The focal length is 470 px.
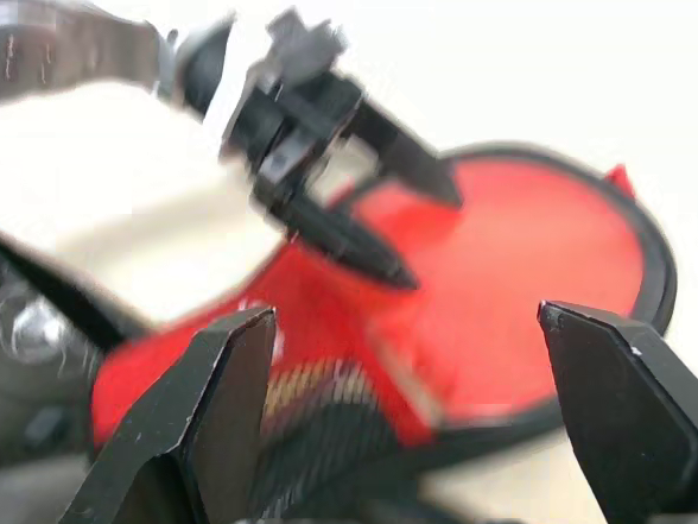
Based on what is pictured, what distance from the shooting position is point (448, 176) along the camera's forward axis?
23.5cm

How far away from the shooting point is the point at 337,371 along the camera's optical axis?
0.664 feet

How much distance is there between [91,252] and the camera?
0.977 feet

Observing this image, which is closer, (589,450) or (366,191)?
(589,450)

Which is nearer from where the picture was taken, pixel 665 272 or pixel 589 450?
pixel 589 450

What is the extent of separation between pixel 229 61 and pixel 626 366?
17.7 cm

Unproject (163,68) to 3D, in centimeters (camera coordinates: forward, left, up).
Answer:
(20.8, 8.2, 8.6)

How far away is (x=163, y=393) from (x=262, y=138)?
15.3cm

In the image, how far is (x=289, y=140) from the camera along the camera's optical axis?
199mm

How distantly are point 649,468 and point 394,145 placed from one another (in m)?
0.188

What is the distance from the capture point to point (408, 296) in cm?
21.3

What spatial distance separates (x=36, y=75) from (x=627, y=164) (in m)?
0.286

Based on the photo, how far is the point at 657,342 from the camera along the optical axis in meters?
0.072

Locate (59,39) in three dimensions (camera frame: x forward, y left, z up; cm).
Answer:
(19.6, 12.0, 9.3)

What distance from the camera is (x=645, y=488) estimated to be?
0.220ft

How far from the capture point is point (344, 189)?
0.869ft

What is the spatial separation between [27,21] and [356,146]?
0.475ft

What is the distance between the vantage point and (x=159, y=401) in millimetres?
66

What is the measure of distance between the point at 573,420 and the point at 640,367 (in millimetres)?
22

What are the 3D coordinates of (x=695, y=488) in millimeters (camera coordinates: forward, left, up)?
(59, -45, -30)

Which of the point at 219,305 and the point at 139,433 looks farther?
the point at 219,305
